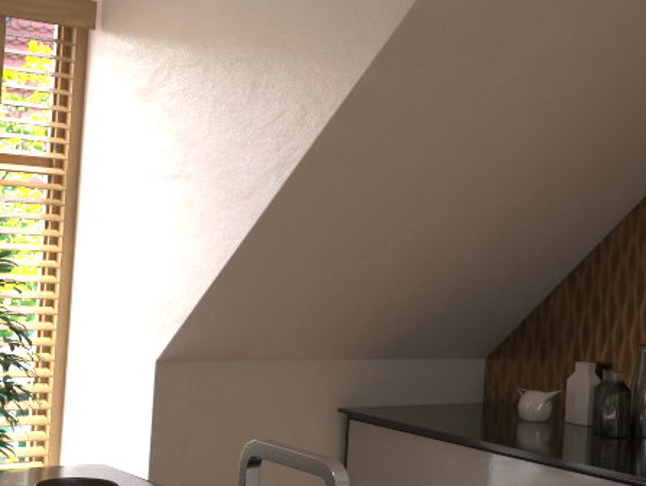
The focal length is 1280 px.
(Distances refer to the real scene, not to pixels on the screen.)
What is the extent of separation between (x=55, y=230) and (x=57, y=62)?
1.79ft

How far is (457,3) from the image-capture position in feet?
9.37

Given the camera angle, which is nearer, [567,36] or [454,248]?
[567,36]

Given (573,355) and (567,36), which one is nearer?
(567,36)

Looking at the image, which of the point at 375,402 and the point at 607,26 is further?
the point at 375,402

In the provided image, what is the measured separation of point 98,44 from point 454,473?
1.76 metres

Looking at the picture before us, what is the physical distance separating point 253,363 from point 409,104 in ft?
3.71

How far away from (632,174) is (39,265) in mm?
1847

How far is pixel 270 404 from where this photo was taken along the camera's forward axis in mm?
3934

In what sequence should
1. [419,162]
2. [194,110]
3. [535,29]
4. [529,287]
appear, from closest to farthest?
[535,29] → [419,162] → [194,110] → [529,287]

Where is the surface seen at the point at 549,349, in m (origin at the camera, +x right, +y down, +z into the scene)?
(0.74, 0.35, 4.16)

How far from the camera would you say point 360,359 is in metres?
4.12

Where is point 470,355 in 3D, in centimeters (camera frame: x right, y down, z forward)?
(50, 38, 436)

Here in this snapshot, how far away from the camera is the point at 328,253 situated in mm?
3539

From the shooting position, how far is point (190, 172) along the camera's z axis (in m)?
3.61

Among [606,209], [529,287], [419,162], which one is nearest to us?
[419,162]

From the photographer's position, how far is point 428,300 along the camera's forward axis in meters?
3.94

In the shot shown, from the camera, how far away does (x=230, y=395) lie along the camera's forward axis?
12.6 feet

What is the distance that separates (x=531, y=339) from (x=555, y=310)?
15cm

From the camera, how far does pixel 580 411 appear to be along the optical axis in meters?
3.92

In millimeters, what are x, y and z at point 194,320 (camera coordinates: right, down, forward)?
(-352, 213, 3596)

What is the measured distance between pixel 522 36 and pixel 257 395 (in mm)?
1459

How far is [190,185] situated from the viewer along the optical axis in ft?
11.8
